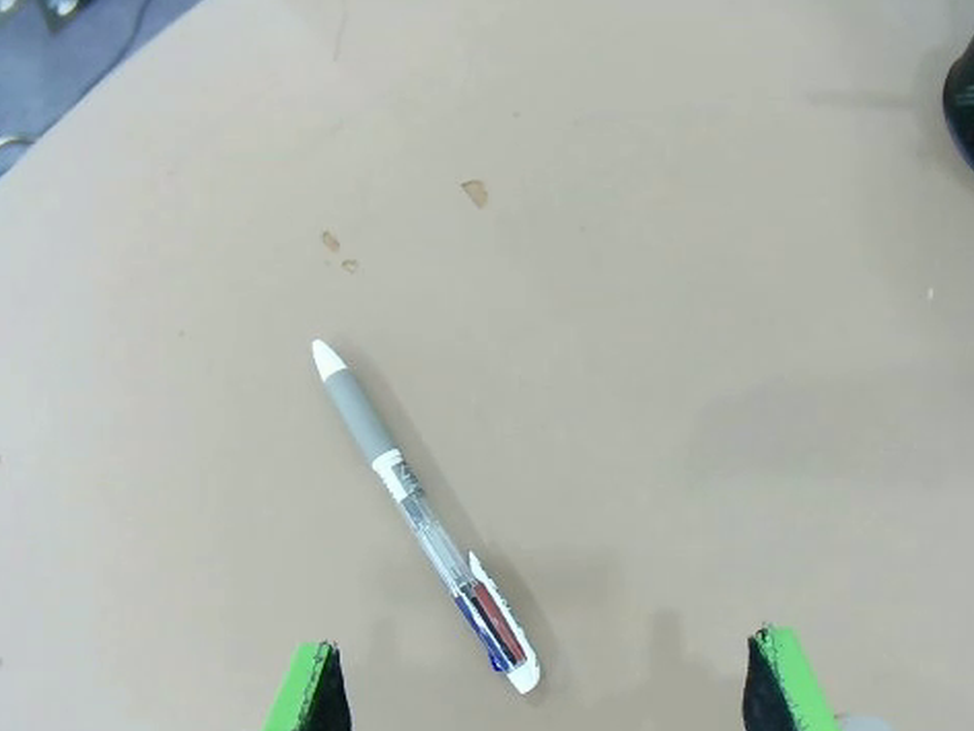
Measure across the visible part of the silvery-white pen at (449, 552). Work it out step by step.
Actual size: about 14.0 cm
Endpoints: (320, 340), (533, 690)
Size in pixels = sqrt((533 - 320)^2 + (690 - 340)^2) = 410 px
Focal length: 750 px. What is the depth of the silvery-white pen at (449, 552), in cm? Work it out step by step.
Depth = focal length * actual size / size in pixels = 750 * 14.0 / 410 = 25.6 cm
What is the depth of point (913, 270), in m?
0.237
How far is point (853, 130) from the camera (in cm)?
24.6
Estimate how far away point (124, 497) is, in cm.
27.0
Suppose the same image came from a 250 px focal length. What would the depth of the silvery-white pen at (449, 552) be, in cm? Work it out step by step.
Depth = focal length * actual size / size in pixels = 250 * 14.0 / 410 = 8.5 cm
